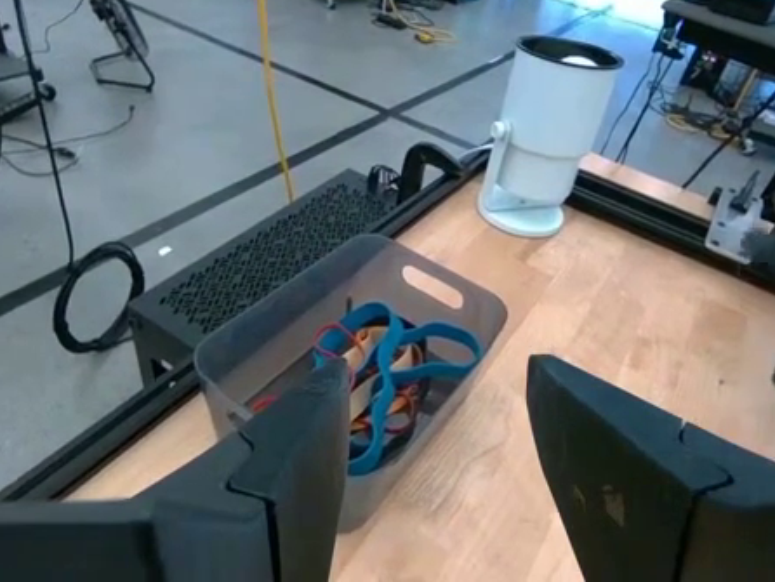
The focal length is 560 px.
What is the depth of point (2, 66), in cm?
240.3
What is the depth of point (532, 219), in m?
0.646
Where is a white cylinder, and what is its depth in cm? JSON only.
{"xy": [565, 70], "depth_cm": 51.9}
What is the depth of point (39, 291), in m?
1.613
